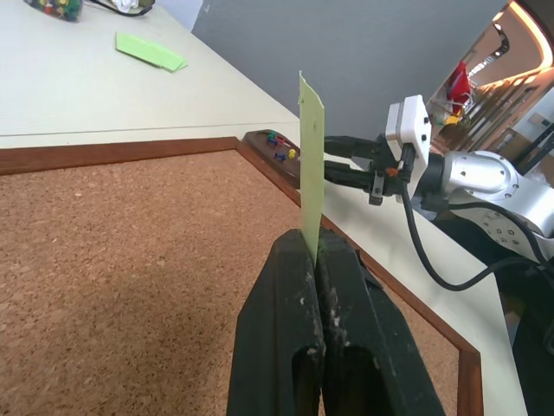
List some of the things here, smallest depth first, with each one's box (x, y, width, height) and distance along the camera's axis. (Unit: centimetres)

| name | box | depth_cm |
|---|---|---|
| green paper | [299, 72, 26, 192] | 8.3 |
| cork board | [0, 151, 459, 264] | 15.3 |
| brown wooden tray | [242, 130, 58, 59] | 37.5 |
| green paper | [116, 32, 71, 40] | 47.0 |

